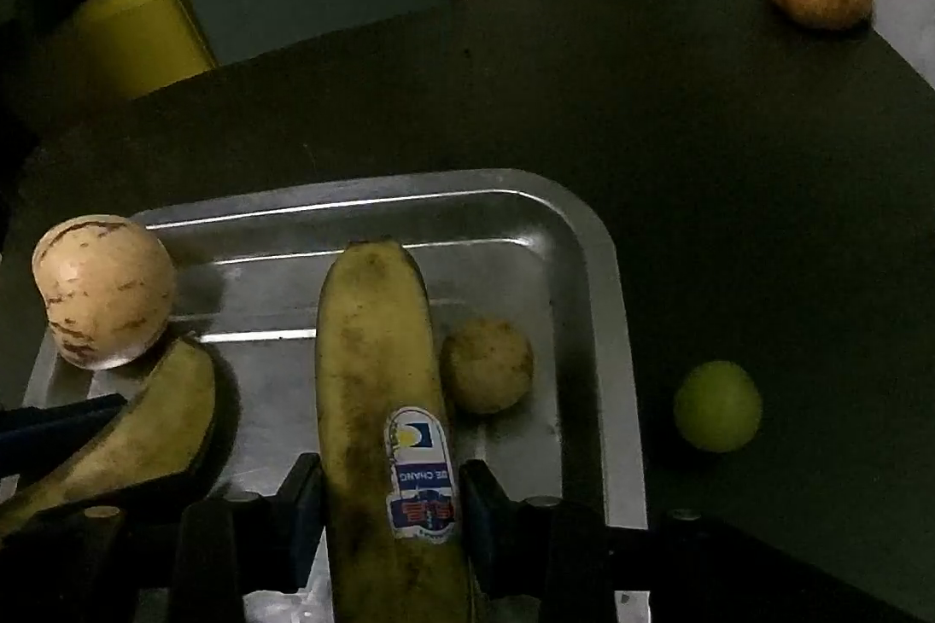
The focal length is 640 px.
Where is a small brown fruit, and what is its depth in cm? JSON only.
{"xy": [486, 363], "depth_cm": 16.9}
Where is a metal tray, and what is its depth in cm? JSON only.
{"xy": [591, 261], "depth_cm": 19.1}
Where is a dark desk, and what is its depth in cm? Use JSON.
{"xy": [686, 177], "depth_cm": 22.2}
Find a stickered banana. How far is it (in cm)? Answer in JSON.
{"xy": [377, 381], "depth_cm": 14.2}
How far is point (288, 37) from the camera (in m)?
0.947
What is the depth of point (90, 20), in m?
1.248
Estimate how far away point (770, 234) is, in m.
0.202
